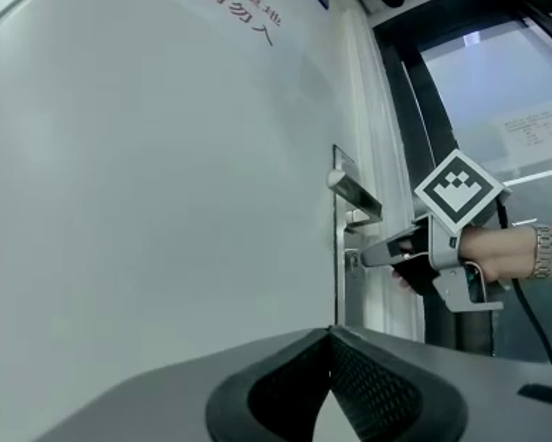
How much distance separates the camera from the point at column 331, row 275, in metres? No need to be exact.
About 0.28 m.
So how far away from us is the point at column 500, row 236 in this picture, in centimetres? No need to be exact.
Somewhere near 14 cm.
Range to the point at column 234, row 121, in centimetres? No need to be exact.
Its depth is about 22 cm.
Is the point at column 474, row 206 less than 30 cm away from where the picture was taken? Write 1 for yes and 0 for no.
1
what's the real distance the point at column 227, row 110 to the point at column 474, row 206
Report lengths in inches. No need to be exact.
roughly 10 in
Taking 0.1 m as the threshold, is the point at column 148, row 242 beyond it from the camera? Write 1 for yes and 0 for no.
1
